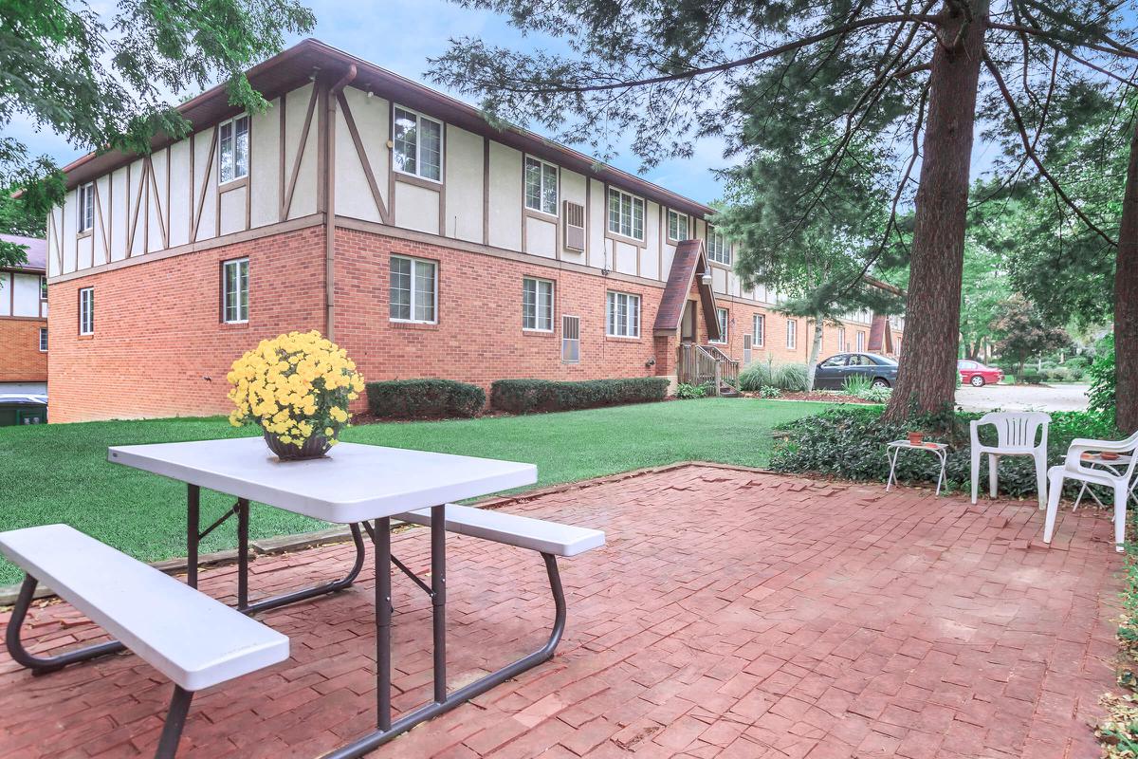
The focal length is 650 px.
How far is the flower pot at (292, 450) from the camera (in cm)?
287.3
